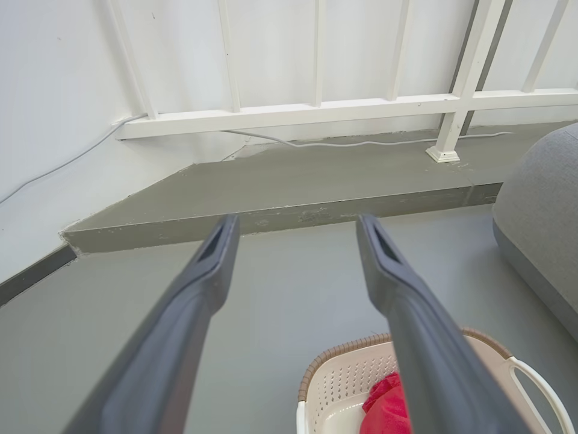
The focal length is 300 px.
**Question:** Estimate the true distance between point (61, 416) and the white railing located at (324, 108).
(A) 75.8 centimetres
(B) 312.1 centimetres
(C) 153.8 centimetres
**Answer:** A

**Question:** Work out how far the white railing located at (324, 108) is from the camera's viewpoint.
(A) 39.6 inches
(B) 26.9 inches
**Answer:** B

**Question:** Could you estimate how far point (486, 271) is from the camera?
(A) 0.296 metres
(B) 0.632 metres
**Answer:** B

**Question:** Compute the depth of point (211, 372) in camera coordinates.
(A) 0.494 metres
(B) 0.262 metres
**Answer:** A

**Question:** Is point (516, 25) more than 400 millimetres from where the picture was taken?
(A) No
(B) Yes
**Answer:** B

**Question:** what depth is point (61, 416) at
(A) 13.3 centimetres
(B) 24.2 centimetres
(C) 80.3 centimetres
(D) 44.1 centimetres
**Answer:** D

